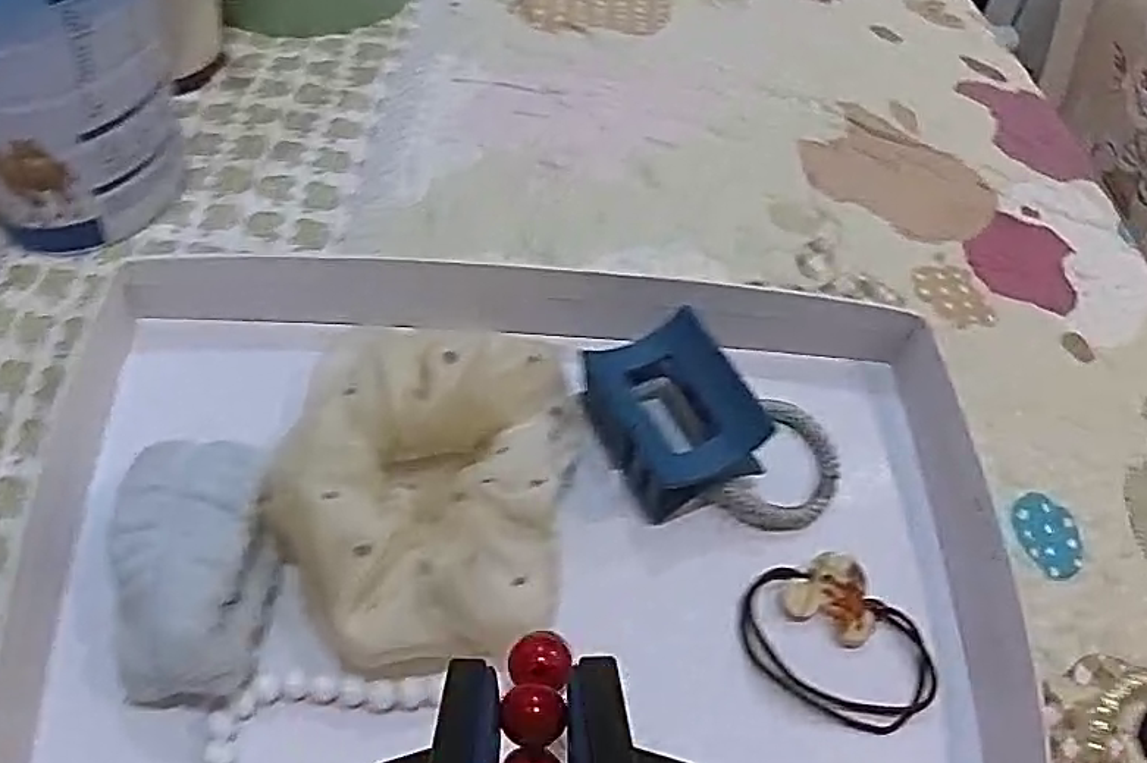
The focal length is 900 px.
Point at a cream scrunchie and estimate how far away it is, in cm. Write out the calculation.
Pixel: (417, 479)
Endpoints: (397, 672), (434, 333)
Apparent size = √((434 - 397)² + (672 - 333)²) = 341 px
Real size ≈ 11.4 cm
Distance = focal length · real size / apparent size = 900 · 11.4 / 341 = 30.1 cm
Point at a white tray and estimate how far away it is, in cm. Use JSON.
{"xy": [197, 347], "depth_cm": 34.3}
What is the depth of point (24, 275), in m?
0.358
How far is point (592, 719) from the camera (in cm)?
10.5
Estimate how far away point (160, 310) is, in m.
0.345
